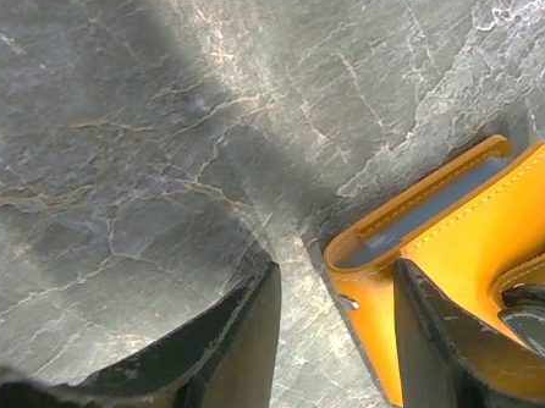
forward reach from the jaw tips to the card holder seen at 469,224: 1.4 centimeters
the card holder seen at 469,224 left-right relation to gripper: right
